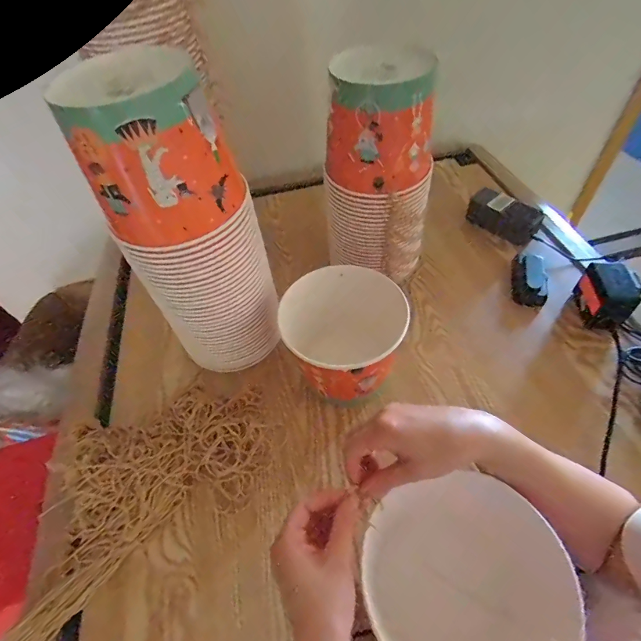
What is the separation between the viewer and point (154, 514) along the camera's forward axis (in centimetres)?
44.9

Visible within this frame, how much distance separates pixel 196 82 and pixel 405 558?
19.17 inches

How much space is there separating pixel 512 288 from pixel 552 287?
62 millimetres

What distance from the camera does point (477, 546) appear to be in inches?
13.71

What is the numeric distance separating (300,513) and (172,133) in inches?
13.64

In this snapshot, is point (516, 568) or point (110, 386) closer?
point (516, 568)

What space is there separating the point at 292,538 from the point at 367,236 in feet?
1.448

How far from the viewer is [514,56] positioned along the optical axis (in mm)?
571

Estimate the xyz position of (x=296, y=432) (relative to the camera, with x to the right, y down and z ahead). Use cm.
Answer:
(-3.3, 15.5, 51.7)

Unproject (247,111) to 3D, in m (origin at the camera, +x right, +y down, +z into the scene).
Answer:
(-0.226, -0.647, 1.154)

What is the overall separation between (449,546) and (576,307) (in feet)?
1.425

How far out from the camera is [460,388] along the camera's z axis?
1.789 ft

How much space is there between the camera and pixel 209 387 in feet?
1.832

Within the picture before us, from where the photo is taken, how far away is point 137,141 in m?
0.313

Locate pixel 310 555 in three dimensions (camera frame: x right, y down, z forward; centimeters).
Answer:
(-0.8, 18.7, 29.6)

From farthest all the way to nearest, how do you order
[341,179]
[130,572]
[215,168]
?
[341,179] → [130,572] → [215,168]

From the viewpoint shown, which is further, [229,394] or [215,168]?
[229,394]

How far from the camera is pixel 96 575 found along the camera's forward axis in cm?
42.0

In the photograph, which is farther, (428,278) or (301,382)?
(428,278)

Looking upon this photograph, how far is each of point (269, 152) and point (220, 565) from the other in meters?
1.156

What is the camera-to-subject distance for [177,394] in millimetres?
554

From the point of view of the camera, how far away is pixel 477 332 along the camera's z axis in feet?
1.980

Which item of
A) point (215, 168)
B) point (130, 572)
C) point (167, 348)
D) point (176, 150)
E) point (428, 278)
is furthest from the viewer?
point (428, 278)
